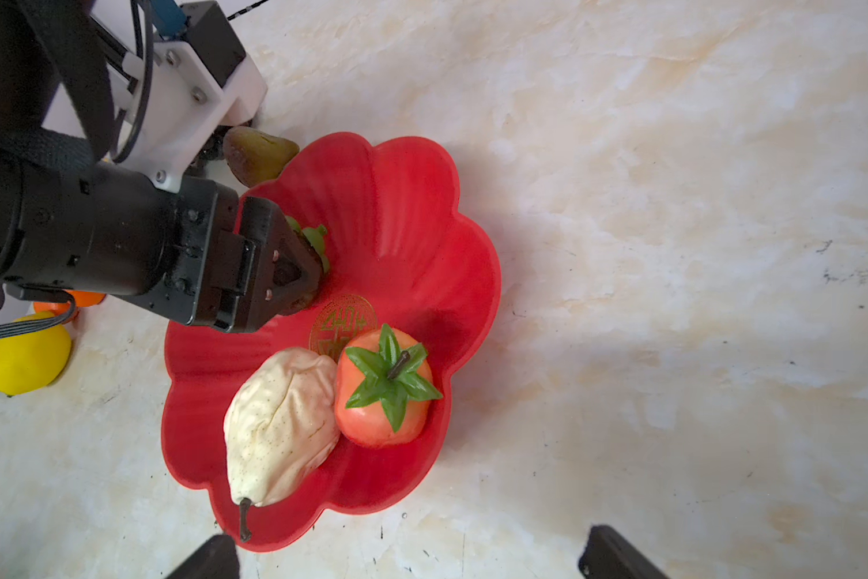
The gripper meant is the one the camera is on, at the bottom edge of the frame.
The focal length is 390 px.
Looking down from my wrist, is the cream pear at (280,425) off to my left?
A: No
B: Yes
B: Yes
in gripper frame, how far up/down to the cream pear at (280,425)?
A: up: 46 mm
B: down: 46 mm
B: down: 46 mm
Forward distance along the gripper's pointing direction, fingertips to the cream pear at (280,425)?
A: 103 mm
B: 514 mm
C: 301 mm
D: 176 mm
A: 103 mm
